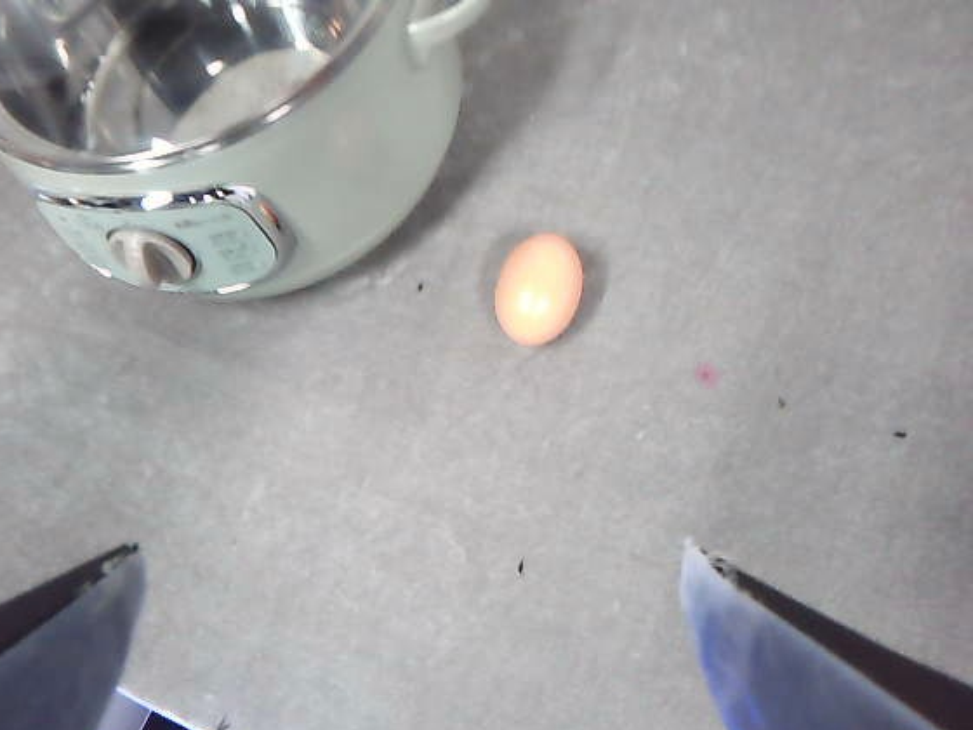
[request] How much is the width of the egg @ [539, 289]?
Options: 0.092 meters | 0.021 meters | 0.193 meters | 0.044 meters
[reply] 0.044 meters
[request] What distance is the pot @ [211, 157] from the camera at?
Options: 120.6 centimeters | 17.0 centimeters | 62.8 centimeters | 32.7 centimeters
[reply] 32.7 centimeters
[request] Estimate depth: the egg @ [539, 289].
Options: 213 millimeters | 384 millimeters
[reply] 384 millimeters
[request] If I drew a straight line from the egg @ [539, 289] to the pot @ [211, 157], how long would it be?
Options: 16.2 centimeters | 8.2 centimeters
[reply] 16.2 centimeters
